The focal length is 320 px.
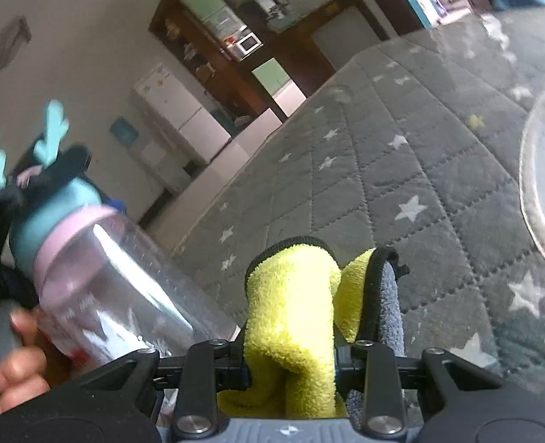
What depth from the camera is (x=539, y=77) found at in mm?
211

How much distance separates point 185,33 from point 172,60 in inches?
15.66

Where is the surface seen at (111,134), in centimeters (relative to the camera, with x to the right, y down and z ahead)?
(-185.3, -103.1, 336.6)

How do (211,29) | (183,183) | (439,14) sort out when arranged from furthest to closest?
(183,183) → (211,29) → (439,14)

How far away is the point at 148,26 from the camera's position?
3.195m

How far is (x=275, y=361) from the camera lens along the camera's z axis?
85 mm

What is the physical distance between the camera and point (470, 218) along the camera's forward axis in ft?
0.590

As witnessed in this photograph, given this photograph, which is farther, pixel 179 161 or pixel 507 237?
pixel 179 161

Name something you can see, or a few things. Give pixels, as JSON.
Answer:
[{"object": "yellow cloth", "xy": [293, 320]}, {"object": "antlered bottle", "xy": [114, 280]}, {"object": "star-quilted grey mat", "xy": [376, 193]}]

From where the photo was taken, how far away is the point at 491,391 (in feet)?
0.180

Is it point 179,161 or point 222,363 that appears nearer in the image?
point 222,363

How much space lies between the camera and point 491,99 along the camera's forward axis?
24.1 centimetres

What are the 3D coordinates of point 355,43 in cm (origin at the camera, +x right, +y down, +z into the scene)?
(56.4, -126.9, 201.3)

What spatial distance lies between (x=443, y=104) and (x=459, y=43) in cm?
19.7

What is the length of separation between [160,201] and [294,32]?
2613 mm

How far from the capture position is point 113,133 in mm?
3367

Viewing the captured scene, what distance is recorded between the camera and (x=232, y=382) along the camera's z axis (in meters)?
0.090

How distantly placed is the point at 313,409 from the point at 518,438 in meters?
0.057
